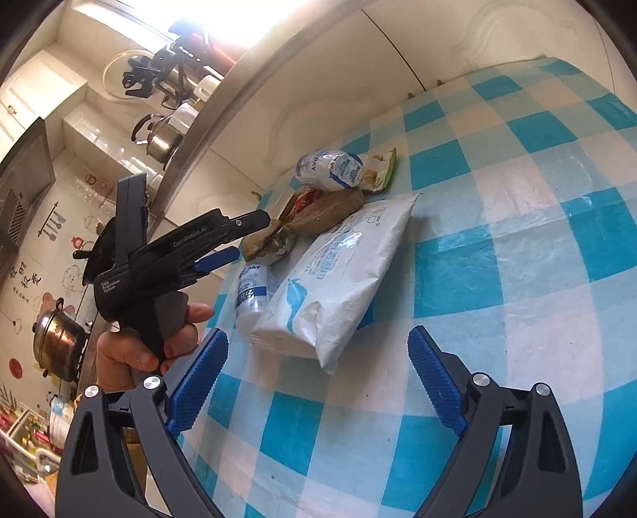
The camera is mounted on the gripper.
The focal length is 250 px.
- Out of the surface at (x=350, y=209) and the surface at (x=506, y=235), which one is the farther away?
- The surface at (x=350, y=209)
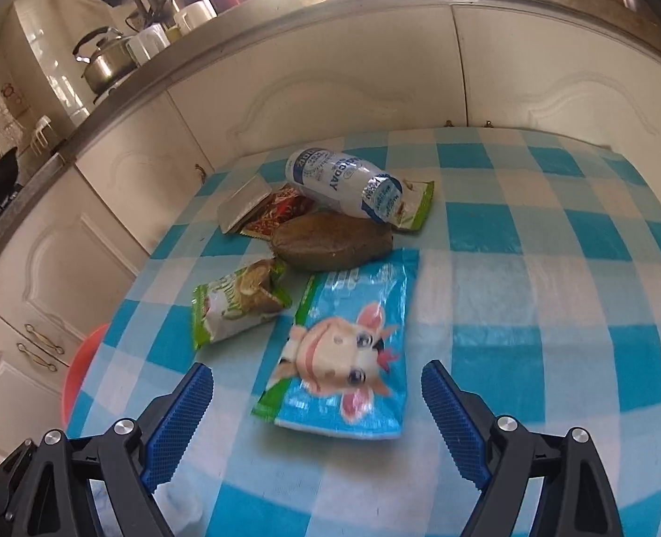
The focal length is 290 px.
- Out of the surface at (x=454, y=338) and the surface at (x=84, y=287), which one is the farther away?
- The surface at (x=84, y=287)
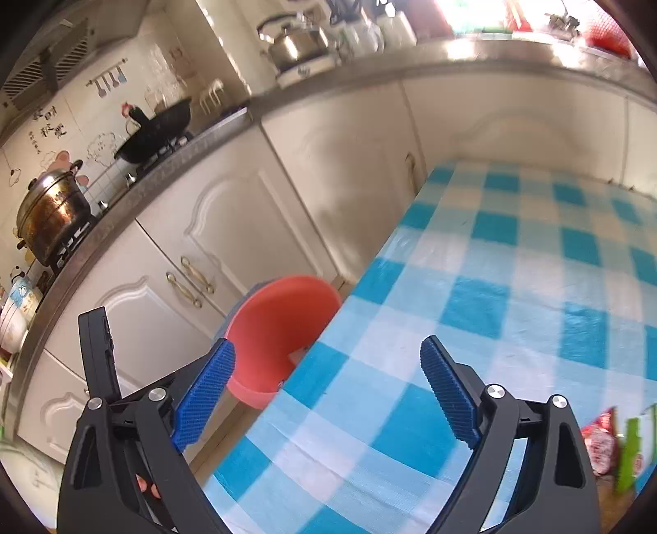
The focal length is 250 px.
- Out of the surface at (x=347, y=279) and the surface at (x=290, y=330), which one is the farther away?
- The surface at (x=347, y=279)
